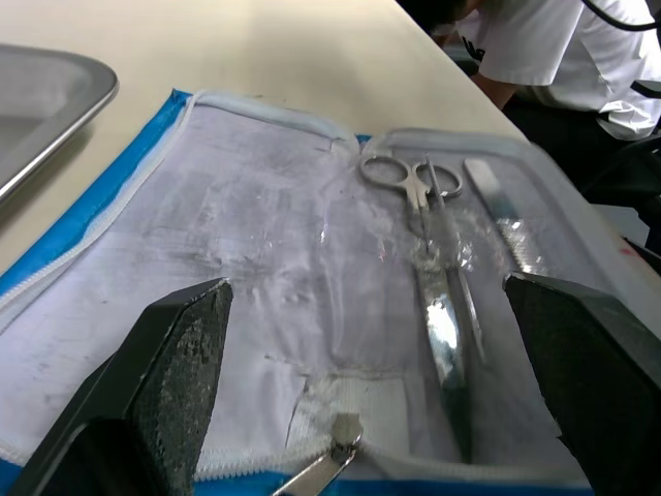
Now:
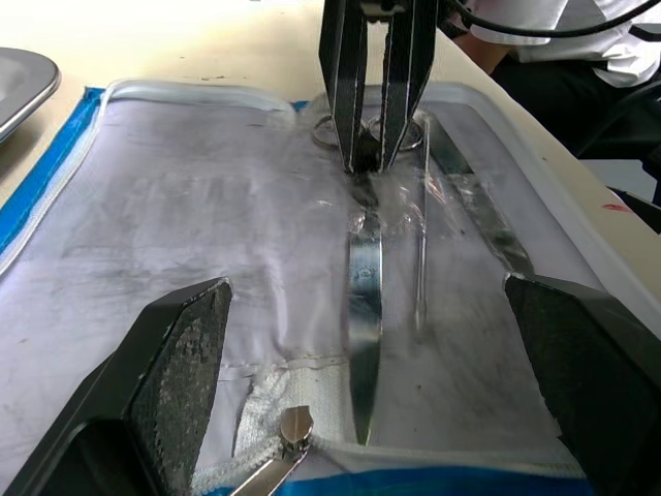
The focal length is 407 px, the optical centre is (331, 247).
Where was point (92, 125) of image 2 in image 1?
[178, 124]
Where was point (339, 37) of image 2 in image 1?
moved
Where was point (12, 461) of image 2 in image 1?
hidden
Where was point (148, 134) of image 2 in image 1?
[226, 140]
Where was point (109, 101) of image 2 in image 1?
[195, 105]
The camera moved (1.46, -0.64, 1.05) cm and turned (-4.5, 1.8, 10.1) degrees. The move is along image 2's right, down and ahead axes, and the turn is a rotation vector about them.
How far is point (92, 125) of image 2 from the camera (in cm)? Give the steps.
In image 1: (178, 124)
Lens distortion: small
Corrected for the turn = (178, 124) rotated by (4.5, -1.8, -10.1) degrees = (136, 118)
Disparity in x = 136 - 92 = 44 px
Pixels from centre = 136 - 331 = -195 px
Depth = (focal length * move right - pixels from centre * move ahead) / disparity = (407 * 1.46 - (-195) * 1.05) / 44 = (594.22 - (-204.75)) / 44 = 798.97 / 44 = 18.2 cm
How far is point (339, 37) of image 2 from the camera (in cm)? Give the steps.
In image 1: it moved, so can't triangulate
Estimated depth ~ 13.6 cm
